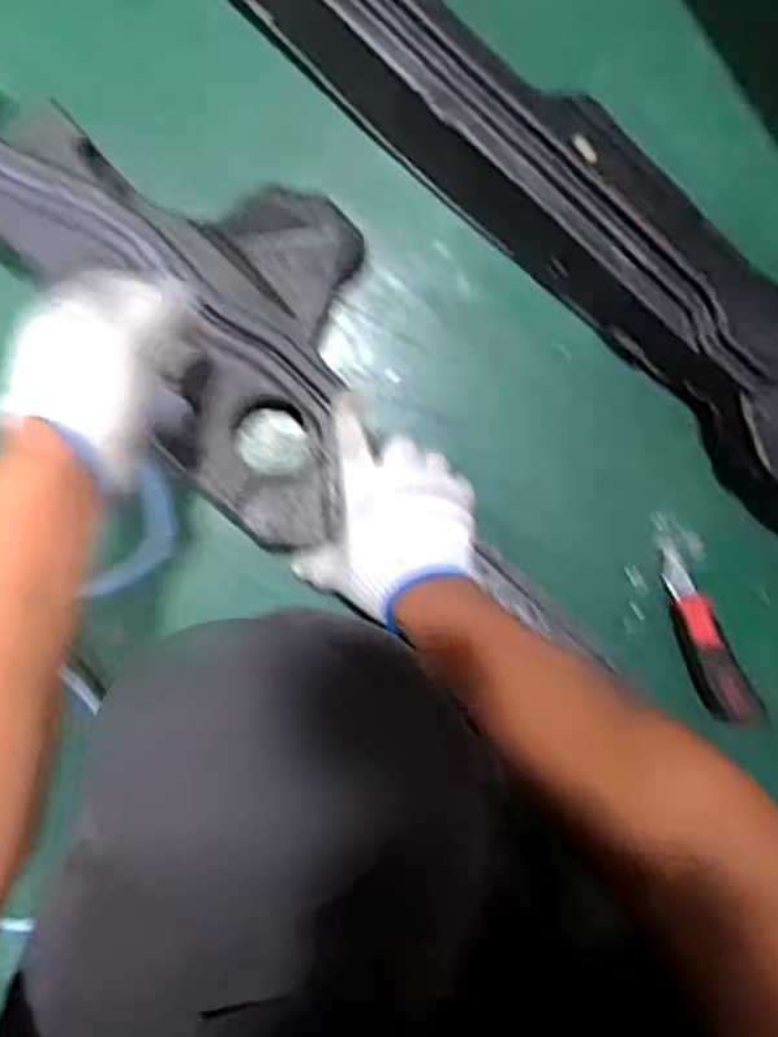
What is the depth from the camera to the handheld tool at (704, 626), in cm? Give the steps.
Opposite edges: (662, 548), (750, 725)
Real size across the view ≈ 16.8 cm
Size in the image = √((750 - 662)² + (725 - 548)²) = 198 px
Focal length ≈ 860 px
Distance from the camera = focal length · real size / size in the image = 860 · 16.8 / 198 = 73.0 cm
